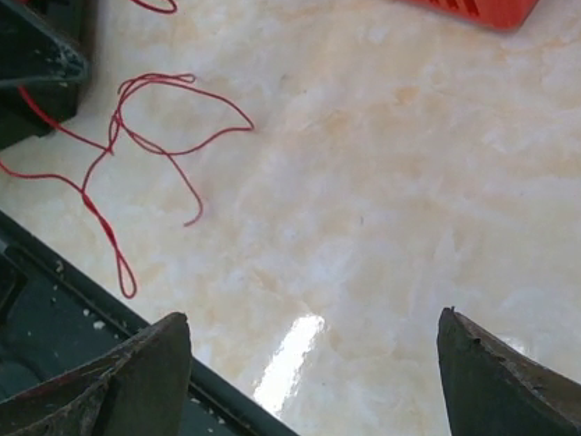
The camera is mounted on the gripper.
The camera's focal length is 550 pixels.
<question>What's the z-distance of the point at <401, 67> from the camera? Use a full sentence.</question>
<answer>By my estimate, the point at <401, 67> is 34.9 cm from the camera.</answer>
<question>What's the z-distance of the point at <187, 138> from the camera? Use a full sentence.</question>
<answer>By my estimate, the point at <187, 138> is 42.3 cm from the camera.</answer>
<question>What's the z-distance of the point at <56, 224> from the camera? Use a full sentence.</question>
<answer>By my estimate, the point at <56, 224> is 46.5 cm from the camera.</answer>
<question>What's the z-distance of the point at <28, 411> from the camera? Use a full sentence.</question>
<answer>By my estimate, the point at <28, 411> is 8.1 cm from the camera.</answer>
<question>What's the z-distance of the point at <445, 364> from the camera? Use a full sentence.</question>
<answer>By my estimate, the point at <445, 364> is 13.5 cm from the camera.</answer>
